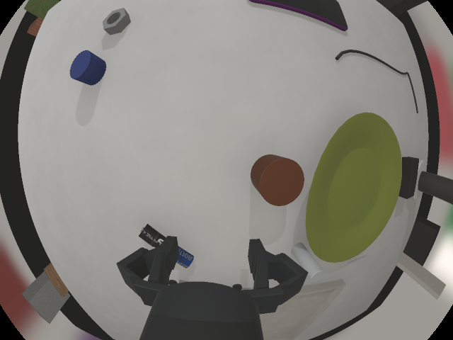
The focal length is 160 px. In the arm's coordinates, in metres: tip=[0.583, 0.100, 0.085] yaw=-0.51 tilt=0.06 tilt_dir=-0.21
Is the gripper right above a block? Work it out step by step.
Block: pixel (408, 176)
Spot straight below the gripper: (213, 227)
Error right in the image: about 0.337 m
Error up in the image: about 0.057 m
Image right, in the arm's axes = (cos(yaw), sin(yaw)) = (cos(-0.51), sin(-0.51)) = (0.873, -0.488)
Image up, in the arm's axes = (-sin(yaw), cos(yaw)) = (0.488, 0.873)
Move = error right * image right + error up * image up = 0.337 * (0.873, -0.488) + 0.057 * (0.488, 0.873) = (0.322, -0.115) m
New position = tip + move = (0.583, 0.100) + (0.322, -0.115) = (0.905, -0.015) m
Length of the move = sqrt(0.322^2 + (-0.115)^2) = 0.342 m
Lined up (within 0.02 m)? 0.342 >= 0.02, so no
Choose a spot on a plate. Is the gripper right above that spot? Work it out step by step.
Plate: pixel (353, 188)
Spot straight below the gripper: (213, 227)
Error right in the image: about 0.182 m
Error up in the image: about 0.040 m
Image right, in the arm's axes = (cos(yaw), sin(yaw)) = (cos(-0.51), sin(-0.51)) = (0.873, -0.488)
Image up, in the arm's axes = (-sin(yaw), cos(yaw)) = (0.488, 0.873)
Move = error right * image right + error up * image up = 0.182 * (0.873, -0.488) + 0.040 * (0.488, 0.873) = (0.178, -0.054) m
New position = tip + move = (0.583, 0.100) + (0.178, -0.054) = (0.761, 0.046) m
Length of the move = sqrt(0.178^2 + (-0.054)^2) = 0.186 m
Lined up (within 0.02 m)? 0.186 >= 0.02, so no
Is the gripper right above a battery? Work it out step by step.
Battery: pixel (157, 240)
Spot straight below the gripper: (213, 227)
Error right in the image: about -0.060 m
Error up in the image: about -0.009 m
Image right, in the arm's axes = (cos(yaw), sin(yaw)) = (cos(-0.51), sin(-0.51)) = (0.873, -0.488)
Image up, in the arm's axes = (-sin(yaw), cos(yaw)) = (0.488, 0.873)
Move = error right * image right + error up * image up = -0.060 * (0.873, -0.488) + (-0.009) * (0.488, 0.873) = (-0.057, 0.021) m
New position = tip + move = (0.583, 0.100) + (-0.057, 0.021) = (0.526, 0.121) m
Length of the move = sqrt((-0.057)^2 + 0.021^2) = 0.061 m
Lined up (within 0.02 m)? 0.061 >= 0.02, so no
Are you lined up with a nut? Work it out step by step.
Nut: pixel (119, 23)
Spot straight below the gripper: (213, 227)
Error right in the image: about -0.116 m
Error up in the image: about 0.240 m
Image right, in the arm's axes = (cos(yaw), sin(yaw)) = (cos(-0.51), sin(-0.51)) = (0.873, -0.488)
Image up, in the arm's axes = (-sin(yaw), cos(yaw)) = (0.488, 0.873)
Move = error right * image right + error up * image up = -0.116 * (0.873, -0.488) + 0.240 * (0.488, 0.873) = (0.016, 0.266) m
New position = tip + move = (0.583, 0.100) + (0.016, 0.266) = (0.599, 0.366) m
Length of the move = sqrt(0.016^2 + 0.266^2) = 0.266 m
Lined up (within 0.02 m)? 0.266 >= 0.02, so no
